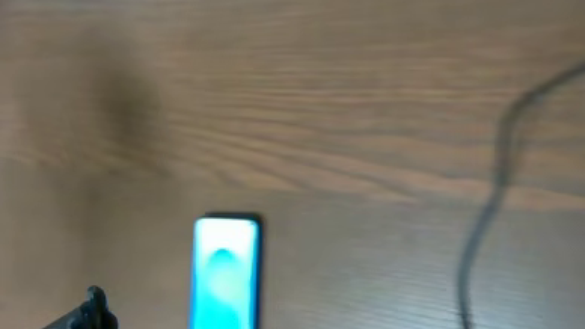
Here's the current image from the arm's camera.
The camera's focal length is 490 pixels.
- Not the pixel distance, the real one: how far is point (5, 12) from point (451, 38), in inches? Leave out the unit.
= 26.6
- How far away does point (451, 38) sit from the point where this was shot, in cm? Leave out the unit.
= 36.6
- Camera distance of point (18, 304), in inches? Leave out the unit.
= 25.6
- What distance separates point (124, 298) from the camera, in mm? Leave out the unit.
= 542
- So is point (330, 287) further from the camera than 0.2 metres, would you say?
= Yep.
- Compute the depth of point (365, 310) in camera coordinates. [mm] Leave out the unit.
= 386
